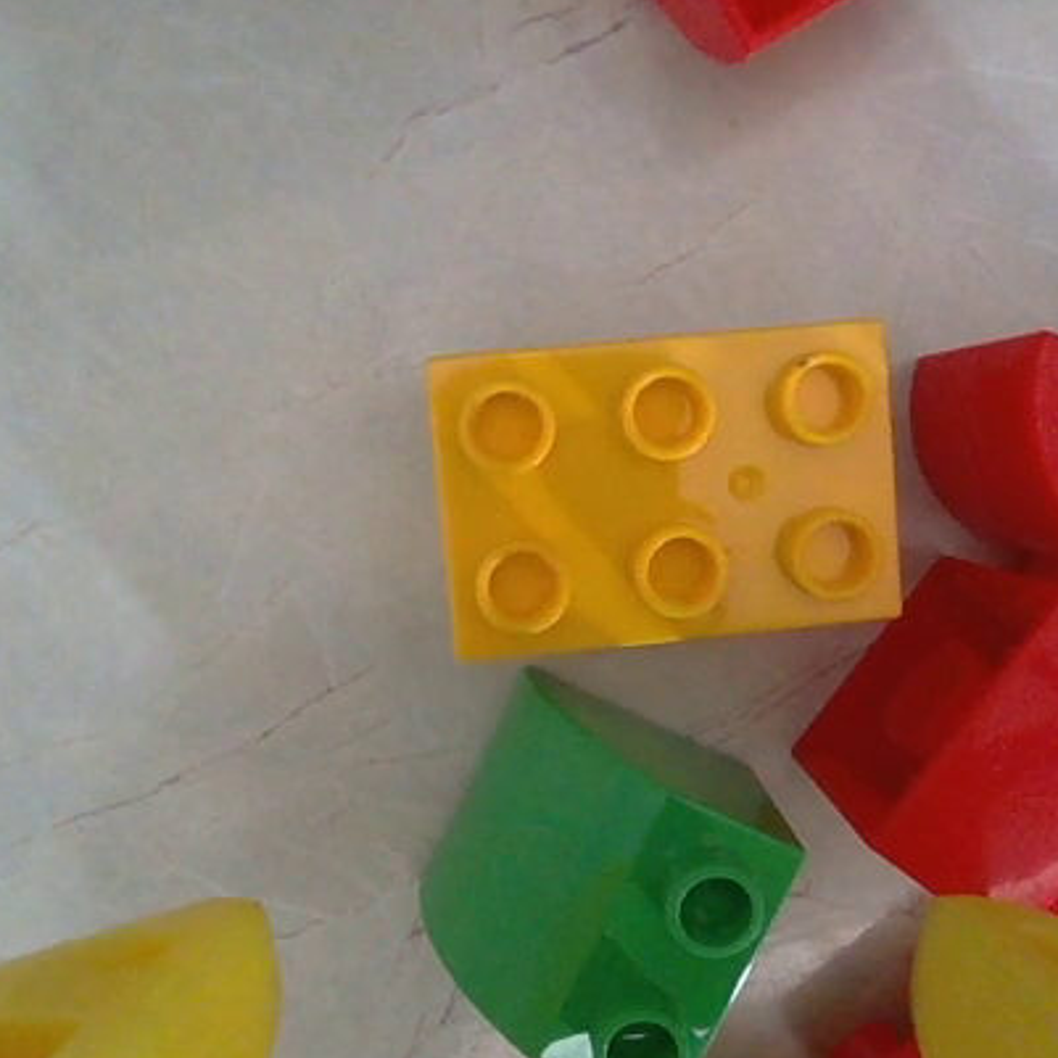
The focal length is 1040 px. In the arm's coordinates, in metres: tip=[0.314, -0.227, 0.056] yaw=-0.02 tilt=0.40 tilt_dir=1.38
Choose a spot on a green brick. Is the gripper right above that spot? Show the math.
Green brick: pixel (563, 850)
Spot straight below the gripper: (588, 917)
Gap right in the picture: about -0.002 m
Gap up in the picture: about 0.005 m
Picture right, in the arm's axes = (cos(yaw), sin(yaw)) = (cos(-0.02), sin(-0.02)) = (1.000, -0.020)
Picture up, in the arm's axes = (-sin(yaw), cos(yaw)) = (0.020, 1.000)
Move = gap right * picture right + gap up * picture up = -0.002 * (1.000, -0.020) + 0.005 * (0.020, 1.000) = (-0.002, 0.005) m
Goal = tip + move = (0.314, -0.227) + (-0.002, 0.005) = (0.312, -0.222) m
Length of the move = sqrt((-0.002)^2 + 0.005^2) = 0.005 m
Lined up (within 0.02 m)? 0.005 < 0.02, so yes
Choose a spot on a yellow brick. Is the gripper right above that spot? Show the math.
Yellow brick: pixel (668, 489)
Spot straight below the gripper: (588, 917)
Gap right in the picture: about 0.009 m
Gap up in the picture: about 0.042 m
Picture right, in the arm's axes = (cos(yaw), sin(yaw)) = (cos(-0.02), sin(-0.02)) = (1.000, -0.020)
Picture up, in the arm's axes = (-sin(yaw), cos(yaw)) = (0.020, 1.000)
Move = gap right * picture right + gap up * picture up = 0.009 * (1.000, -0.020) + 0.042 * (0.020, 1.000) = (0.010, 0.042) m
Goal = tip + move = (0.314, -0.227) + (0.010, 0.042) = (0.324, -0.185) m
Length of the move = sqrt(0.010^2 + 0.042^2) = 0.043 m
Lined up (within 0.02 m)? 0.043 >= 0.02, so no
